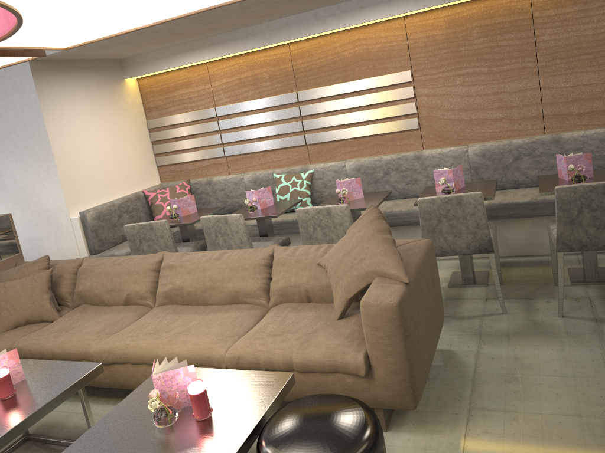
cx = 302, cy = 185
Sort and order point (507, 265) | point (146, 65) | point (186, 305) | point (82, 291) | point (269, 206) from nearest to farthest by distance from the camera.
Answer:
point (186, 305), point (82, 291), point (507, 265), point (269, 206), point (146, 65)

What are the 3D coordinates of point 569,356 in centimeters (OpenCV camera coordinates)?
(131, 84, 257)

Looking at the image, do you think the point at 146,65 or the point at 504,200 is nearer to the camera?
the point at 504,200

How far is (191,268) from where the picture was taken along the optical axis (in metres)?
3.07

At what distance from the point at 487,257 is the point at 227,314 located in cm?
223

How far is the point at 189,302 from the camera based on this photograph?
121 inches

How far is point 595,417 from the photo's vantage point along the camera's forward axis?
2118 mm

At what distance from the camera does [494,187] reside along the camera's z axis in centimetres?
350

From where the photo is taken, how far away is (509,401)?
7.59 feet

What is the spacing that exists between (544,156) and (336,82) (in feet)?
6.03

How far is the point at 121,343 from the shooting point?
2738 mm

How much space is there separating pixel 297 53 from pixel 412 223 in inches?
74.0

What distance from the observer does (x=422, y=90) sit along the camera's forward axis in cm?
443

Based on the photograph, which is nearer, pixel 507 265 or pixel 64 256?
pixel 507 265

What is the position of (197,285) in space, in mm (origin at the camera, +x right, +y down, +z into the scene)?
(-605, 577, 3015)

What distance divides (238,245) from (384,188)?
150 cm

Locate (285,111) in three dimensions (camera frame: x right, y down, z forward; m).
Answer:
(-0.16, -0.70, 4.94)

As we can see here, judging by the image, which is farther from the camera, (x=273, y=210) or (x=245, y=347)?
(x=273, y=210)

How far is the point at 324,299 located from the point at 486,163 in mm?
2159

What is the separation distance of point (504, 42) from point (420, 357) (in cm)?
286

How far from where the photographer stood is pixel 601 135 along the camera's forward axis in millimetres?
3850

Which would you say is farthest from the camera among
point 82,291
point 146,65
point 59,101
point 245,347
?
point 146,65

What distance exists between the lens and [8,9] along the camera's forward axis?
158cm
